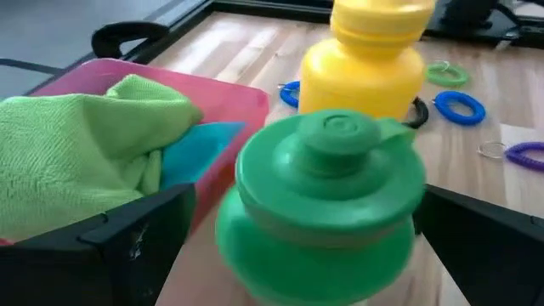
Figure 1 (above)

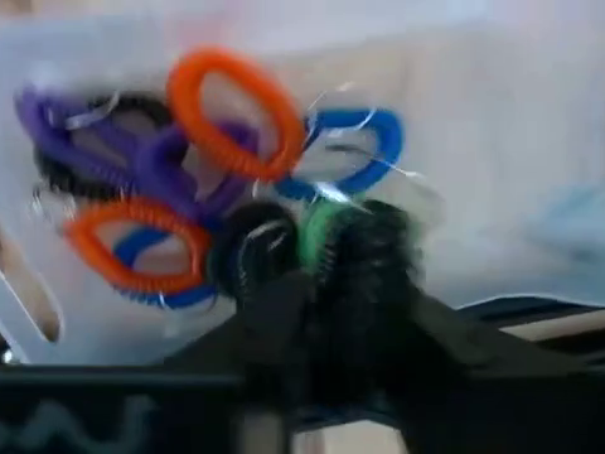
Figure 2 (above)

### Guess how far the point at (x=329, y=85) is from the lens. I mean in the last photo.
16.3 cm.

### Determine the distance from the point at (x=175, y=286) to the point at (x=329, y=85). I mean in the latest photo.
10.4 cm.

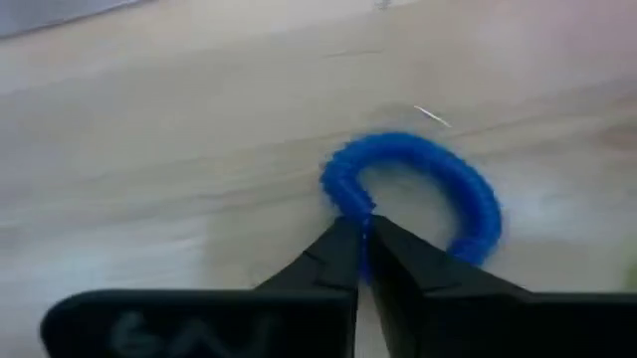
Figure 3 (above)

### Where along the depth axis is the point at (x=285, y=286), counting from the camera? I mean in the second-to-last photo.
9.2 cm.

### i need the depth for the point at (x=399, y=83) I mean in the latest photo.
12.7 cm.

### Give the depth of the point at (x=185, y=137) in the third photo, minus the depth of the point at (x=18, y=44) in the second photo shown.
-2.2 cm.

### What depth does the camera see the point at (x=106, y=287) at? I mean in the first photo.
5.8 cm.

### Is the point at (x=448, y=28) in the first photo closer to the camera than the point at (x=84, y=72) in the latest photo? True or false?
False.

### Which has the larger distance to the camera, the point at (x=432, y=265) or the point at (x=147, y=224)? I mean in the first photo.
The point at (x=432, y=265).

